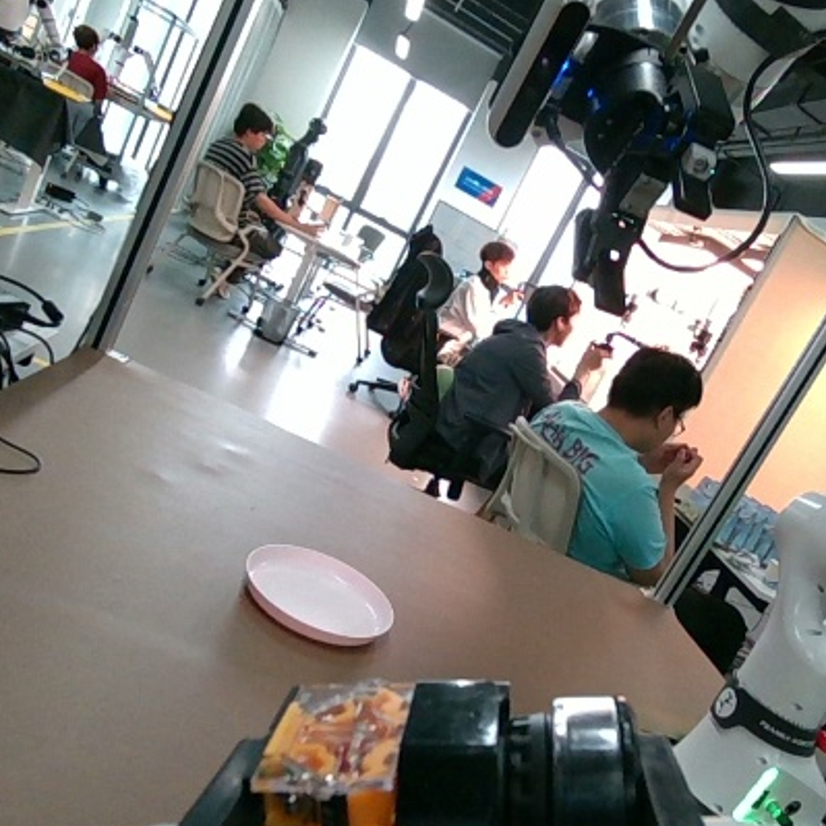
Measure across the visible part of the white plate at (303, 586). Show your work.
Real size ≈ 18.1 cm
Edge pixels: (246, 561), (385, 630)
Size in the image = √((385 − 246)² + (630 − 561)²) = 155 px
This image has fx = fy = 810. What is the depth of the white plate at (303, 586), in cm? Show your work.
Distance from the camera = focal length × real size ÷ size in the image = 810 × 18.1 ÷ 155 = 94.6 cm
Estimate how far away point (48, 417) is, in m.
1.078
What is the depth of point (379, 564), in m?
1.175
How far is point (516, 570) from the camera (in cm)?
145.4
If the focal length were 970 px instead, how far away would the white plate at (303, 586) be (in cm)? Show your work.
Distance from the camera = focal length × real size ÷ size in the image = 970 × 18.1 ÷ 155 = 113.3 cm
